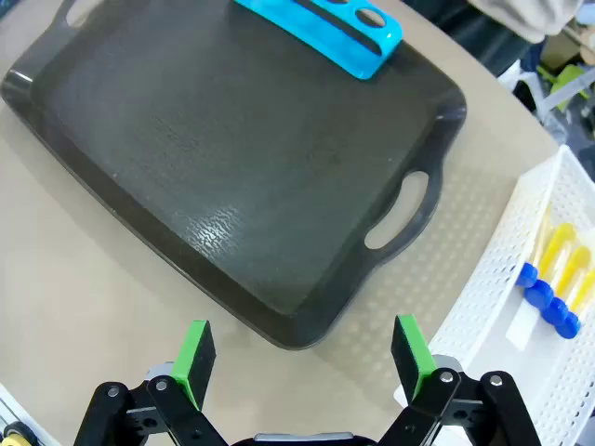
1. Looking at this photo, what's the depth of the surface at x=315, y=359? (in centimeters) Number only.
26
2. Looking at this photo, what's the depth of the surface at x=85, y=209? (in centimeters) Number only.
24
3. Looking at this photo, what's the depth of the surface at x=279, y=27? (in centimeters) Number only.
29
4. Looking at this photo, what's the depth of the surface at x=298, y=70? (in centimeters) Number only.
29
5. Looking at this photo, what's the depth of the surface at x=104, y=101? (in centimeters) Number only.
25
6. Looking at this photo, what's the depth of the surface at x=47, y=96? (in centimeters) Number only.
25
